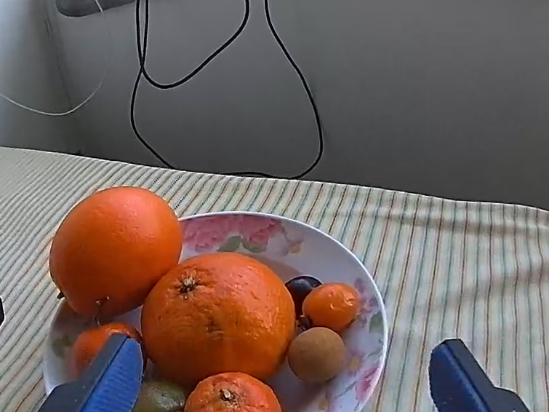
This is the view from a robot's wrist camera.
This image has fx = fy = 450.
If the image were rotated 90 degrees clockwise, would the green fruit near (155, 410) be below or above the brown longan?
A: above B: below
A: above
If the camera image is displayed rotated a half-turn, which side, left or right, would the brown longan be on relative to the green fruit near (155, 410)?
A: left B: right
A: left
